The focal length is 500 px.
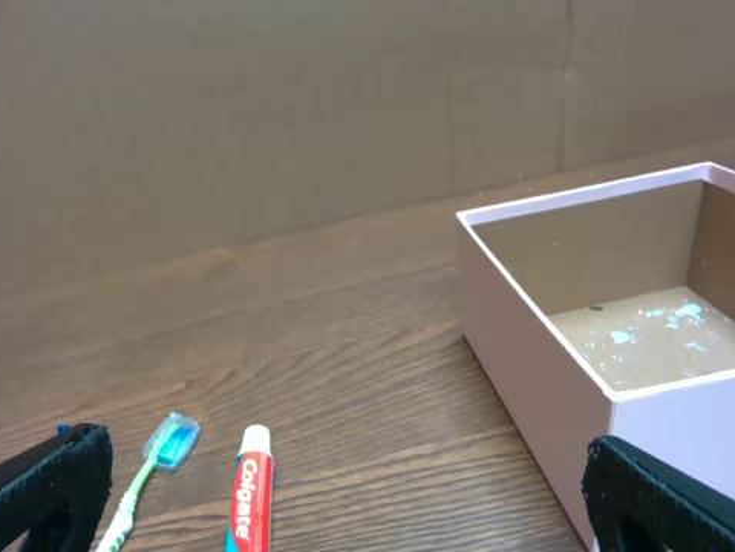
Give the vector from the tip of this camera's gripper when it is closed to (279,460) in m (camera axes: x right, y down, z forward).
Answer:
(-0.051, 0.082, 0.215)

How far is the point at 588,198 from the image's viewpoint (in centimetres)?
34.7

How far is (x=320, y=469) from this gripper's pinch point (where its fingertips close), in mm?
221

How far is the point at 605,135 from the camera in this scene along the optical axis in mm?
642

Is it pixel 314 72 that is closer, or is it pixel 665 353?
pixel 665 353

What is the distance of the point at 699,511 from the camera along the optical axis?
0.221 ft

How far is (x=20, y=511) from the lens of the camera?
68mm

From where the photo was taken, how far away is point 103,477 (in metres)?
0.091

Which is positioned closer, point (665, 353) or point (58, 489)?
point (58, 489)

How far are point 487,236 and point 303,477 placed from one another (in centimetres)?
19.7

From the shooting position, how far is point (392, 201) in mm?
624

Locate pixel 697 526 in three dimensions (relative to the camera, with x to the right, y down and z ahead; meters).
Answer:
(0.044, 0.034, 0.067)

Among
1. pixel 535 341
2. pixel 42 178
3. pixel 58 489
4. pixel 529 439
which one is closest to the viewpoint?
pixel 58 489

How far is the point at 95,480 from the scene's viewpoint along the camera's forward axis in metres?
0.088

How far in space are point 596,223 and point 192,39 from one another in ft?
1.364

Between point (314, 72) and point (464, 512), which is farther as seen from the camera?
point (314, 72)

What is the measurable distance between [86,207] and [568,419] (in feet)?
1.774

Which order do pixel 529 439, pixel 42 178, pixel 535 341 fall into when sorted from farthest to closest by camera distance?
pixel 42 178 → pixel 529 439 → pixel 535 341

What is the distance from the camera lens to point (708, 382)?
18.2cm

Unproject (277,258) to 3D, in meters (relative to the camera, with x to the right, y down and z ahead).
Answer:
(-0.102, -0.020, 0.559)

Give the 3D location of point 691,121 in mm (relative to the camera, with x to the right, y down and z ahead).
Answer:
(420, -200, 657)

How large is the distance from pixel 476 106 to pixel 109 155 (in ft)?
1.373

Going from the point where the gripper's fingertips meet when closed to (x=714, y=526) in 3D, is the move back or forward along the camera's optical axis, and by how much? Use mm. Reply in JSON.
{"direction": "back", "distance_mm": 30}

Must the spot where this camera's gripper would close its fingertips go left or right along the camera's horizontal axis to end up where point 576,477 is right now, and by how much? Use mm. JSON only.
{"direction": "right", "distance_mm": 100}

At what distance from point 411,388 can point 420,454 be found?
0.057 meters

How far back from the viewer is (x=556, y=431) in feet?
0.798

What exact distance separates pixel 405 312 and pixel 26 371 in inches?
13.57
